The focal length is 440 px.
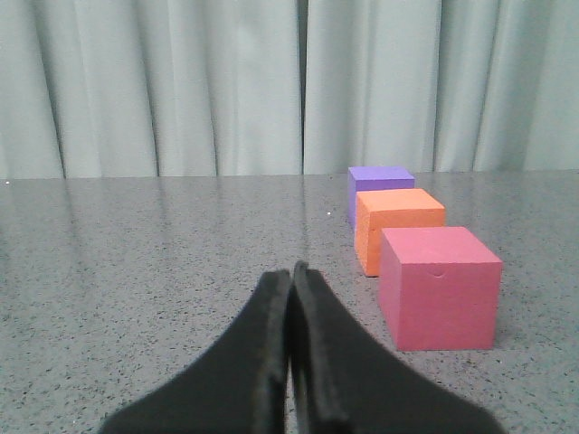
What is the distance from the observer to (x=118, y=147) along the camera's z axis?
718 mm

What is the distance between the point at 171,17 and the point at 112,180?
0.273m

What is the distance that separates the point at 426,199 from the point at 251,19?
1.395 feet

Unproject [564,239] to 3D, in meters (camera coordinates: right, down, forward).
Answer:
(0.275, 0.042, 0.448)

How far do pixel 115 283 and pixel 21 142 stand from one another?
0.464 meters

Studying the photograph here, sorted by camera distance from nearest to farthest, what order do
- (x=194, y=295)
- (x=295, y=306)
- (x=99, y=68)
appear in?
(x=295, y=306)
(x=194, y=295)
(x=99, y=68)

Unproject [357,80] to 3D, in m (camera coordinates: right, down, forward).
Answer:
(0.107, -0.183, 0.702)

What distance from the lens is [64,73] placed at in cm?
69.2

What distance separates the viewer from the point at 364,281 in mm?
371

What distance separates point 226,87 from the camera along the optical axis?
69.8 centimetres

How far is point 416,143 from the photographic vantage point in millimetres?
707

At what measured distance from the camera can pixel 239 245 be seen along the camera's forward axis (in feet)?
1.480

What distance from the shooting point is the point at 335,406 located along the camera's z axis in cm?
6.2

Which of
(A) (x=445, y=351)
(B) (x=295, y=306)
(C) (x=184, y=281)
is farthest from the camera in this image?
(C) (x=184, y=281)

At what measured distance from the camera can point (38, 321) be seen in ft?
1.059

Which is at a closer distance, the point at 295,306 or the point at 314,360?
the point at 314,360

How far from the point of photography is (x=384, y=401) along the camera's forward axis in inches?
2.47

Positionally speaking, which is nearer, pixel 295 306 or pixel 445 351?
pixel 295 306

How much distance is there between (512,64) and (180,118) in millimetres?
516

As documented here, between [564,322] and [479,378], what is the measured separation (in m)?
0.097

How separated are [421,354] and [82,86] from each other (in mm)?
643

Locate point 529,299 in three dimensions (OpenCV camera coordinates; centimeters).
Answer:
(18.0, 7.7, 33.7)

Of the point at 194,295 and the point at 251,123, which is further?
the point at 251,123
